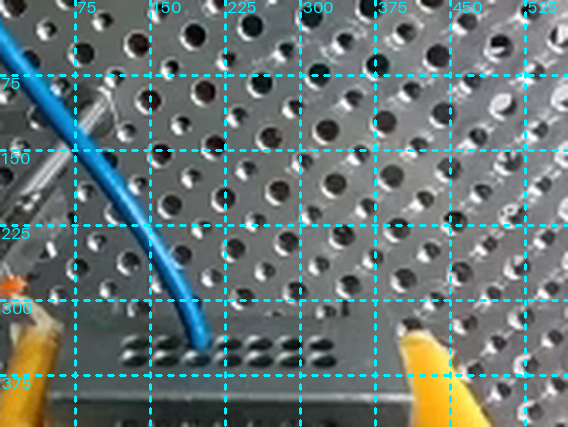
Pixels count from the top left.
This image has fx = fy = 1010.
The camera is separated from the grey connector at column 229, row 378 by 0.10 m.
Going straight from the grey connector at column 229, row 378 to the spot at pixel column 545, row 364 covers 0.29 m.
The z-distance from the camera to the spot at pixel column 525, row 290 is 0.36 m.
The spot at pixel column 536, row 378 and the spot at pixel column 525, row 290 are 0.03 m apart.
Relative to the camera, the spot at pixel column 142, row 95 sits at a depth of 0.35 m.
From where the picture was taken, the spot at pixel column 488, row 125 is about 0.34 m away.
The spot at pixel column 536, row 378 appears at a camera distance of 0.37 m.
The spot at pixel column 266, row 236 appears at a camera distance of 0.36 m.
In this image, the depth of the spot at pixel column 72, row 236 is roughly 0.36 m.
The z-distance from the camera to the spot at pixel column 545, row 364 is 0.37 m.
